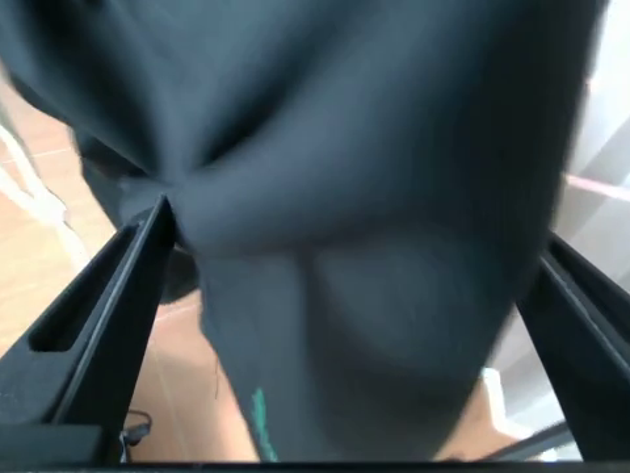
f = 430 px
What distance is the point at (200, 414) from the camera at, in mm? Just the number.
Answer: 1076
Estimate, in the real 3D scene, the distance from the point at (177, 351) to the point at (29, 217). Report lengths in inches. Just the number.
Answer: 24.5
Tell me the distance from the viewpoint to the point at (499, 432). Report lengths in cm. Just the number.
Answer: 116.1
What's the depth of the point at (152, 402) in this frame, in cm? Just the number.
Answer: 107.2
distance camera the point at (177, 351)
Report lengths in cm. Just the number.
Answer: 116.6
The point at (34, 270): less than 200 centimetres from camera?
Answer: yes
